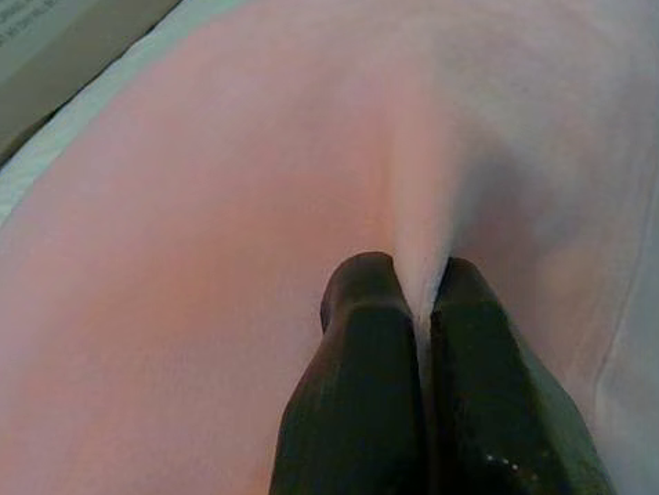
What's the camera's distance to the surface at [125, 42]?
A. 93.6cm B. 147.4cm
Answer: A.
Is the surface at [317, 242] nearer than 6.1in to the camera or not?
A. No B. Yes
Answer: B.
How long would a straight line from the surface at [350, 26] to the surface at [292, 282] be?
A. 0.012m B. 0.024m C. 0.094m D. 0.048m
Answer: C.
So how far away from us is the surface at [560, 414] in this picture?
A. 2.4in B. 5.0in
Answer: A.
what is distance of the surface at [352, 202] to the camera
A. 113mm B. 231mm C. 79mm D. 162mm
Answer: A.
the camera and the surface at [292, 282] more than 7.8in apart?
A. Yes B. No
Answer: B.
